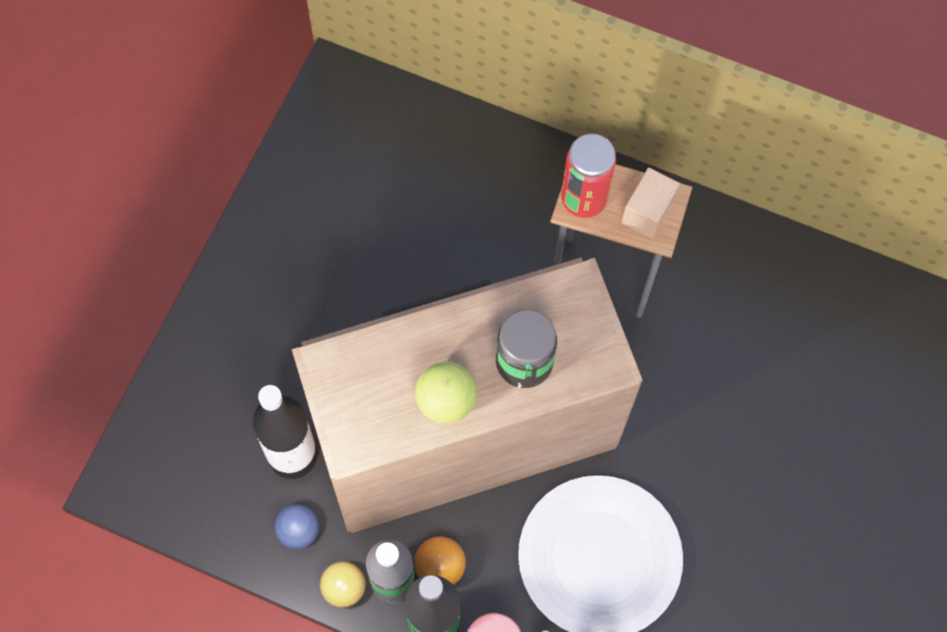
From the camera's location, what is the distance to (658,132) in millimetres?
2356

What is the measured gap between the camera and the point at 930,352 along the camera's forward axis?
2347 millimetres

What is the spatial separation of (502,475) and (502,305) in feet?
1.032

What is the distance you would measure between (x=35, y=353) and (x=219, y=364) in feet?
2.837

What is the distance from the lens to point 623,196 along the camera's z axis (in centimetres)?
213.2

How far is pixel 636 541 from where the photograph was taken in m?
2.227

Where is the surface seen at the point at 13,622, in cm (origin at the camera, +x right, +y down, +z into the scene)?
(-89.1, 59.3, 283.1)

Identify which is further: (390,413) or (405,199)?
(405,199)

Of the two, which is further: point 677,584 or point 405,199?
point 405,199

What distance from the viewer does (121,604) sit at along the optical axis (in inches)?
112.02

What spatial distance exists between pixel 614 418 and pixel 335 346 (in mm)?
420

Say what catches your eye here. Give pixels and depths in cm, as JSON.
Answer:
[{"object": "bottle", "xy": [390, 570], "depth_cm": 204.1}, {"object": "plate", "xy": [600, 556], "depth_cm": 221.9}]

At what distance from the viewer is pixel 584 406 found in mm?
1998

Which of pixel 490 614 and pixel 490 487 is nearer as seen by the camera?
pixel 490 614

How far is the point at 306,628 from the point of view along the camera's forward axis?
283.3cm

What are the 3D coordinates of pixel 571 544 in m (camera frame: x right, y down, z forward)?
(0.149, 0.347, 2.225)

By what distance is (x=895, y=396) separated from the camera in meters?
2.320

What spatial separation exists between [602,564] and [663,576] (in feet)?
0.306
